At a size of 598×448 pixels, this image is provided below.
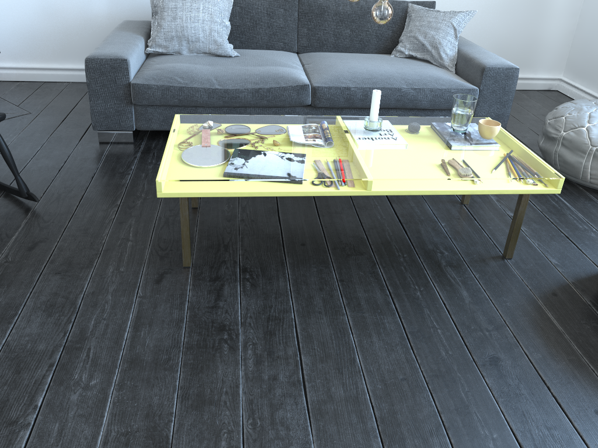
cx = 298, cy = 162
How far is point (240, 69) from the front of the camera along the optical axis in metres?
2.92

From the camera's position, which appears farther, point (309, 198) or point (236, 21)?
point (236, 21)

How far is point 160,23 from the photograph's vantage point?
3028 mm

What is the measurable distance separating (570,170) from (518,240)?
0.73 meters

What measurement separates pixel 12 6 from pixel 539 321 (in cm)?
367

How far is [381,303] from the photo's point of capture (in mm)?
1758

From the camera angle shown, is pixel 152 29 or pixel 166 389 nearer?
pixel 166 389

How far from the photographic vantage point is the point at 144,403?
1.35m

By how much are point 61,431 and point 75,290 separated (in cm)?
55

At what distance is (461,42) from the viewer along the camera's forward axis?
339cm

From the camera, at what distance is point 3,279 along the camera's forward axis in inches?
69.6

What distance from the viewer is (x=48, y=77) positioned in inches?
147

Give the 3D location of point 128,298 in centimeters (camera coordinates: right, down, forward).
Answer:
(-57, 45, 171)

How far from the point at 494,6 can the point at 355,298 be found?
2988 millimetres

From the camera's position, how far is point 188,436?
1.27 meters

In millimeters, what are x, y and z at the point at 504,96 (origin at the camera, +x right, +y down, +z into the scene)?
(1181, -381, 2959)

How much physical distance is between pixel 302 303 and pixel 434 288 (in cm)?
49

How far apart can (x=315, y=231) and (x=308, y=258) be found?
0.64 feet

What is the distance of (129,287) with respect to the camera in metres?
1.76

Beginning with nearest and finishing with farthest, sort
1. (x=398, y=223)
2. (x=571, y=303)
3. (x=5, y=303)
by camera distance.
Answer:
(x=5, y=303) → (x=571, y=303) → (x=398, y=223)

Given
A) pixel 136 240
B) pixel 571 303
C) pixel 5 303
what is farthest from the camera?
pixel 136 240

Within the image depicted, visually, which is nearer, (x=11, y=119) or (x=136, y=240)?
(x=136, y=240)

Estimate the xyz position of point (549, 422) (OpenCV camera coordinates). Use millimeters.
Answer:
(666, 691, 1366)
